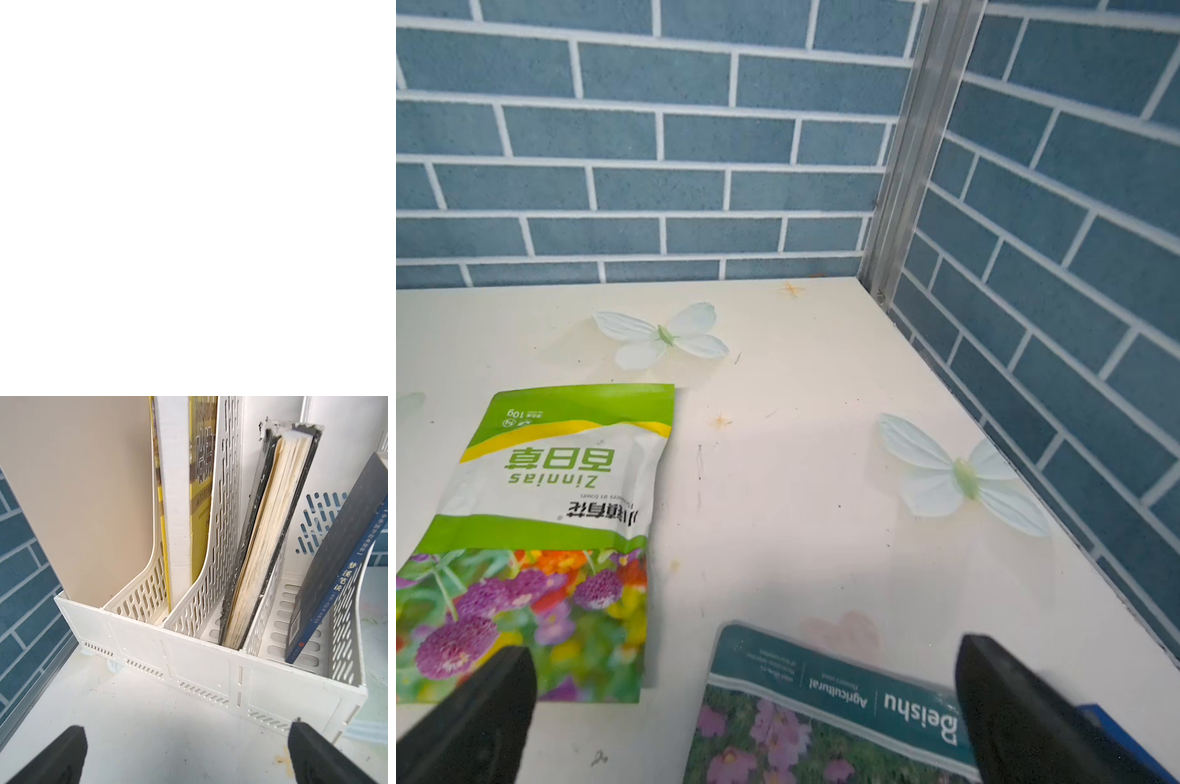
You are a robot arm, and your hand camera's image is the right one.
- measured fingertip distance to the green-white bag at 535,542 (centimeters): 15.2
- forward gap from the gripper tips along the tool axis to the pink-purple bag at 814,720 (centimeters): 4.1
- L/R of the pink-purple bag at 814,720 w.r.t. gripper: right
